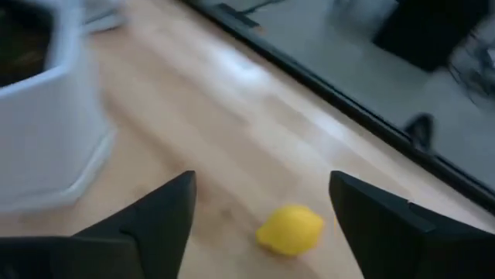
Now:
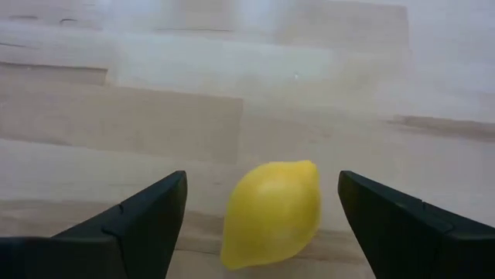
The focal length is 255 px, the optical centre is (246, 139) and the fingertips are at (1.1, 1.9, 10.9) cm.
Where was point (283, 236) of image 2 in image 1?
[293, 239]
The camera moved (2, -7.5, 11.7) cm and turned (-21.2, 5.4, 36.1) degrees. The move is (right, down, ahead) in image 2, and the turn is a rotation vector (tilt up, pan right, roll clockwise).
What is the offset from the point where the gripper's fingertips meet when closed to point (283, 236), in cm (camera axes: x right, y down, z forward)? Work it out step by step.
Same point in image 1: (293, 239)
Lens distortion: small
With the camera's turn undone = (293, 239) rotated by (21.2, -5.4, -36.1) degrees = (287, 109)
Shift in y = 109 - 236 = -127 px
Pixels from centre = 109 - 139 = -30 px
Depth = (focal length * move down - pixels from centre * move ahead) / shift = (255 * (-7.5) - (-30) * 11.7) / (-127) = (-1912.5 - (-351)) / (-127) = -1561.5 / (-127) = 12.3 cm
Right of the camera = (x - centre x) * depth / focal length = (283 - 246) * 12.3 / 255 = 1.8 cm
Down from the camera = (y - centre y) * depth / focal length = (236 - 139) * 12.3 / 255 = 4.7 cm
Offset = (right, down, depth) - fingertips = (1.8, 4.7, 12.3) - (1.1, 1.9, 10.9) = (0.7, 2.8, 1.4) cm
If I closed now, would that point be between the fingertips? no
